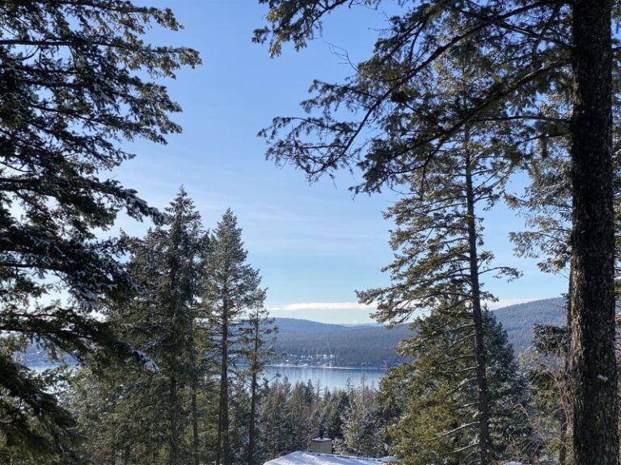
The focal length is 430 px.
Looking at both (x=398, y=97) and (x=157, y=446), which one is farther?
(x=157, y=446)

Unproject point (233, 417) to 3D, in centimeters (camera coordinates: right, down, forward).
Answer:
(-447, 1074, 2464)

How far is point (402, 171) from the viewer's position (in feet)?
16.7

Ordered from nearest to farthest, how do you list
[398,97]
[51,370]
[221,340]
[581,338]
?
[581,338]
[398,97]
[51,370]
[221,340]

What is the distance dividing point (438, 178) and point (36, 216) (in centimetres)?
822

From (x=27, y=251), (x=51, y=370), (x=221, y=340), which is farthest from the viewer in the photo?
(x=221, y=340)

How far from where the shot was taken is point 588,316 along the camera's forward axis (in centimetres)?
377

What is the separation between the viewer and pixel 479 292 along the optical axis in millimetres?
10312

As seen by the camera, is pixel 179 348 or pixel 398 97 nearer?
pixel 398 97

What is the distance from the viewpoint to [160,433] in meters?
14.7

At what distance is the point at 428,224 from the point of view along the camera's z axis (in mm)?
10602

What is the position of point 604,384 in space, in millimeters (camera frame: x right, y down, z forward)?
(2524, 1309, 3656)

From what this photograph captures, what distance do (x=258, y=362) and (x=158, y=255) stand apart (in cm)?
911

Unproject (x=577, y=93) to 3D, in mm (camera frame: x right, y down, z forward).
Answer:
(2526, -1318, 4023)

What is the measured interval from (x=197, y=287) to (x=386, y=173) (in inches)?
430

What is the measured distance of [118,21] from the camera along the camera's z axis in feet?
22.5

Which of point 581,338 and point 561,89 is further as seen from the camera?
point 561,89

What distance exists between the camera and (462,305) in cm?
1058

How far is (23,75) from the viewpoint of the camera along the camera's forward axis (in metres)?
5.73

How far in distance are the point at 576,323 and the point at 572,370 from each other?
44cm

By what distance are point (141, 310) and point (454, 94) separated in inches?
486

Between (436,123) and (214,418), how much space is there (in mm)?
22839

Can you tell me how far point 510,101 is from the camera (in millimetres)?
4969
